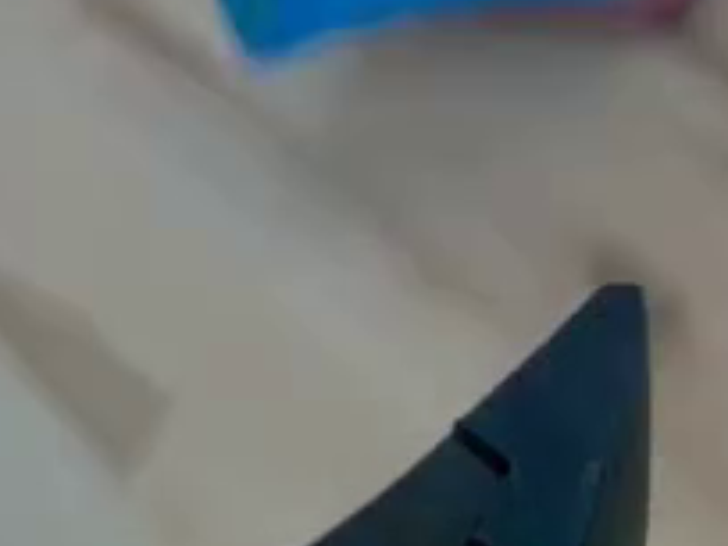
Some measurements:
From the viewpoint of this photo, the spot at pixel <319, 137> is 14 inches away.
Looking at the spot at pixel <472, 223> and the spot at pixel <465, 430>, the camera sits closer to the spot at pixel <465, 430>.
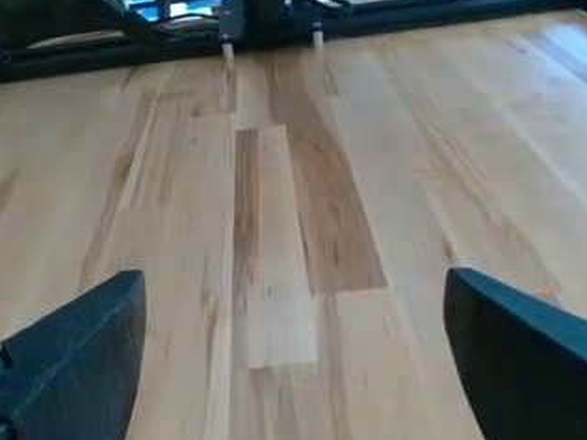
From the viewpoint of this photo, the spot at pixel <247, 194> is 17 inches away.
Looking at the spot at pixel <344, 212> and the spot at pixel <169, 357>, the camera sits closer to the spot at pixel <169, 357>.
